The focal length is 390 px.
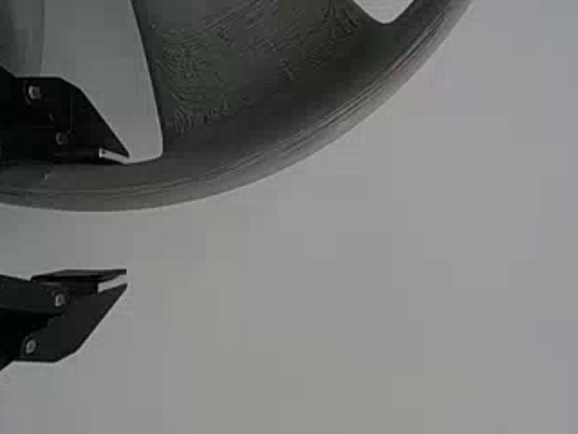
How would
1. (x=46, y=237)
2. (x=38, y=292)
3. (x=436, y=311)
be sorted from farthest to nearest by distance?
1. (x=436, y=311)
2. (x=46, y=237)
3. (x=38, y=292)

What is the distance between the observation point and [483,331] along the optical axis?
0.24 metres

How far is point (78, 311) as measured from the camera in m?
0.12

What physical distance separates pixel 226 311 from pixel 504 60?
0.21m

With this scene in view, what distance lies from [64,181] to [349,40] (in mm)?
104

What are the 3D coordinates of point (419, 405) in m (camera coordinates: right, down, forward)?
(0.081, 0.118, 0.241)

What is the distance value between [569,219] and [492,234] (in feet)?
0.16

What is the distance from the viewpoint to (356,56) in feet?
0.44

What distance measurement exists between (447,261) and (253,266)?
0.12 meters

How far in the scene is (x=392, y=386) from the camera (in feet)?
0.78

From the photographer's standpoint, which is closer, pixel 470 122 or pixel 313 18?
pixel 313 18

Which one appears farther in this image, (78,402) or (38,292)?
(78,402)

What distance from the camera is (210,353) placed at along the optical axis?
227 mm

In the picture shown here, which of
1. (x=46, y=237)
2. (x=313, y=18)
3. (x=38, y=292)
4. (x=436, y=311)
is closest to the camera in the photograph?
(x=38, y=292)

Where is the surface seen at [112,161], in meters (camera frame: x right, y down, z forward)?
(-0.059, -0.018, 0.129)

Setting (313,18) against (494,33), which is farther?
(494,33)

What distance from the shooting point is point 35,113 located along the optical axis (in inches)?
4.42

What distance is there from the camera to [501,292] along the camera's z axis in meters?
0.24

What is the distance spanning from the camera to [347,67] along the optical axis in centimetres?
13.6

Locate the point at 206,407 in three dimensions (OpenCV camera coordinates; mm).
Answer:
(-49, 114, 230)

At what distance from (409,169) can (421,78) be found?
0.05 m

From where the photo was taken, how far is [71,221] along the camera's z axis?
212 millimetres

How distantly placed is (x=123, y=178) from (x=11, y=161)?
2.9 centimetres
